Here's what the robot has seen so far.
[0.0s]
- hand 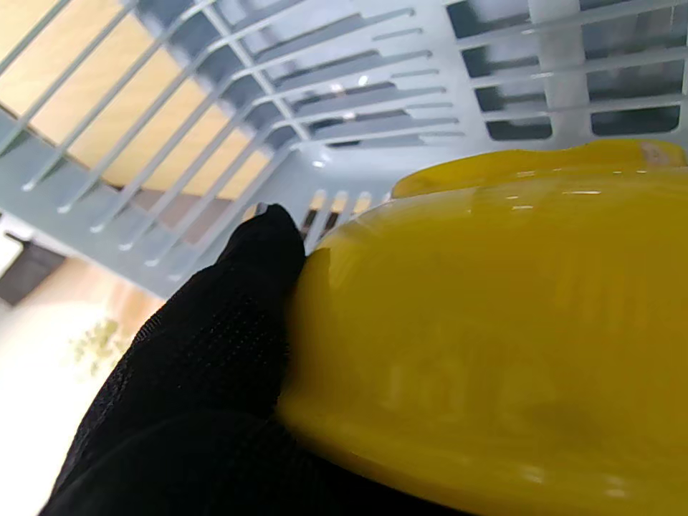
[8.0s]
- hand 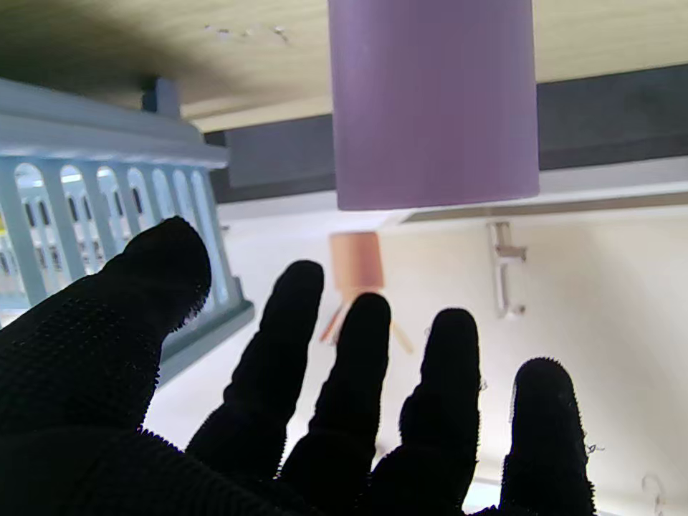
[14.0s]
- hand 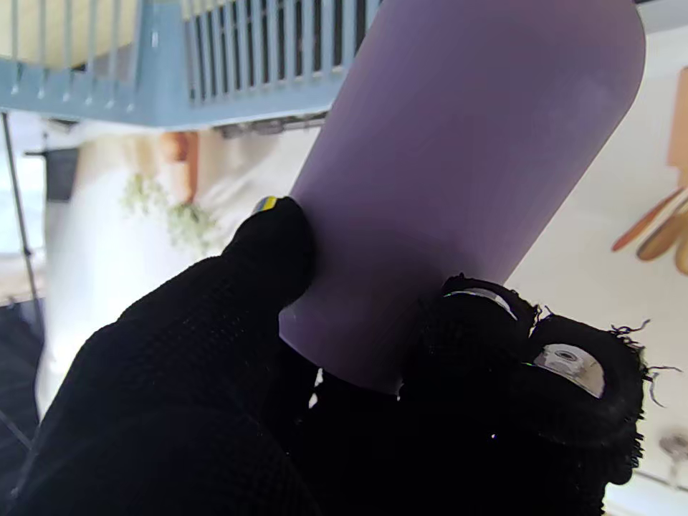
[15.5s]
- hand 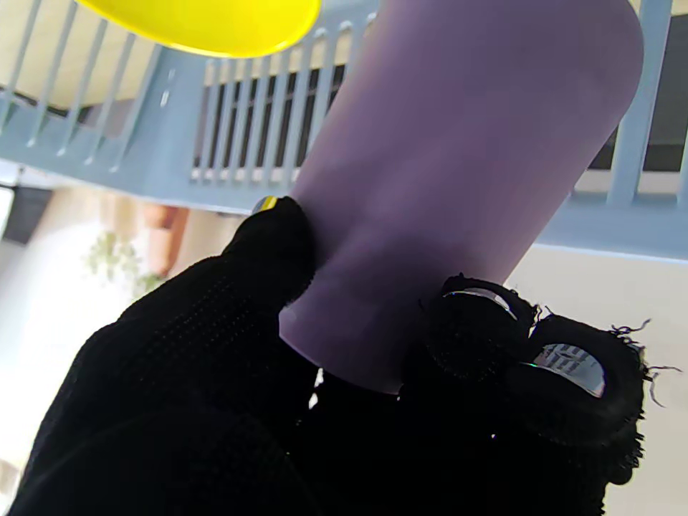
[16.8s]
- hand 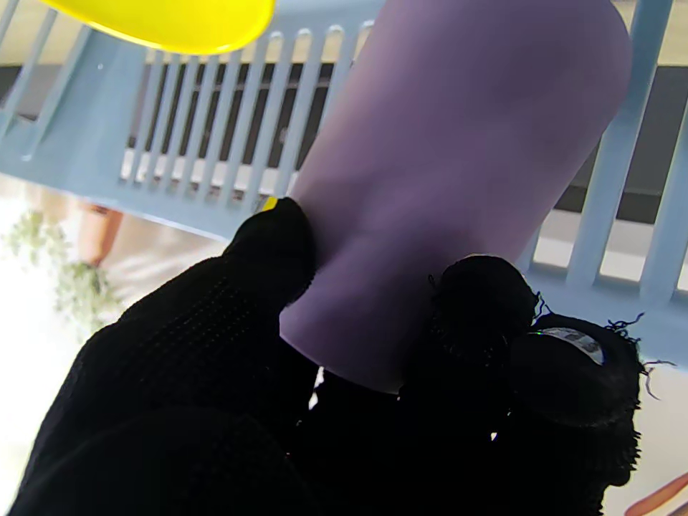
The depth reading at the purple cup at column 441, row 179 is one hundred five millimetres.
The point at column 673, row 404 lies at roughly two hundred seventy-nine millimetres from the camera.
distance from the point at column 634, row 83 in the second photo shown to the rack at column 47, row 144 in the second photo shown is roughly five hundred five millimetres
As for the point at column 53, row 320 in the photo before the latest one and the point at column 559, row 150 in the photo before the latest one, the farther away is the point at column 53, row 320 in the photo before the latest one.
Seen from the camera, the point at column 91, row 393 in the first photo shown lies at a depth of five hundred fifty-six millimetres.
